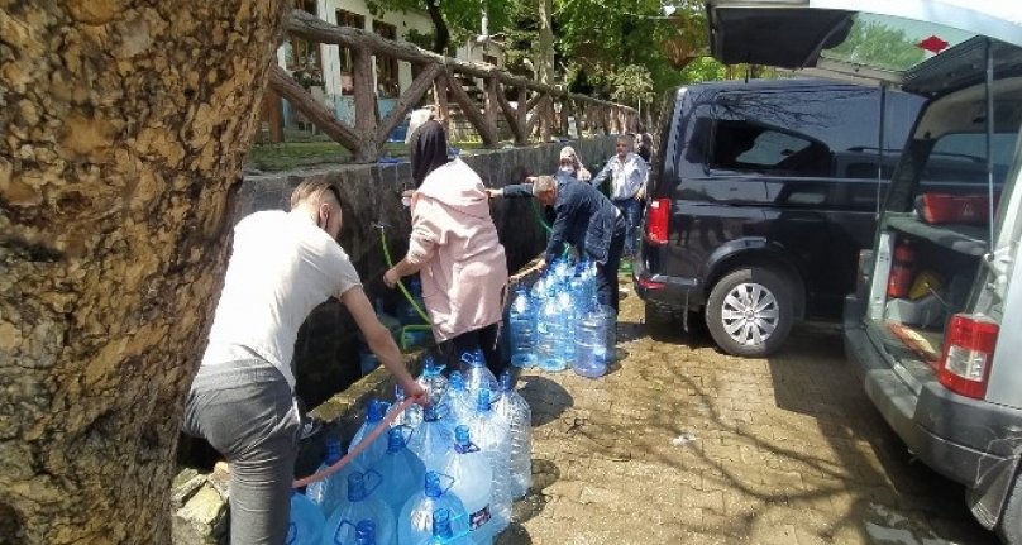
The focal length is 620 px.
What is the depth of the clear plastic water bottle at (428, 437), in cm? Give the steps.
Edge pixels: (438, 406), (420, 460)
Actual span ≈ 25.2 cm
Span in the image = sqrt((438 - 420)^2 + (460 - 406)^2) = 57 px
Depth = focal length * actual span / span in the image = 620 * 25.2 / 57 = 274.1 cm
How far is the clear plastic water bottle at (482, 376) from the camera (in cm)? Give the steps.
Edge pixels: (467, 352), (477, 402)
Actual span ≈ 27.9 cm
Span in the image = sqrt((477 - 467)^2 + (402 - 352)^2) = 51 px
Depth = focal length * actual span / span in the image = 620 * 27.9 / 51 = 339.2 cm
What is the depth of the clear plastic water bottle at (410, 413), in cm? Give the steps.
Edge pixels: (397, 384), (396, 425)
Actual span ≈ 19.0 cm
Span in the image = sqrt((397 - 396)^2 + (425 - 384)^2) = 41 px
Depth = focal length * actual span / span in the image = 620 * 19.0 / 41 = 287.3 cm
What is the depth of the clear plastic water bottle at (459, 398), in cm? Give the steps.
Edge pixels: (451, 373), (469, 426)
Actual span ≈ 27.3 cm
Span in the image = sqrt((469 - 451)^2 + (426 - 373)^2) = 56 px
Depth = focal length * actual span / span in the image = 620 * 27.3 / 56 = 302.2 cm
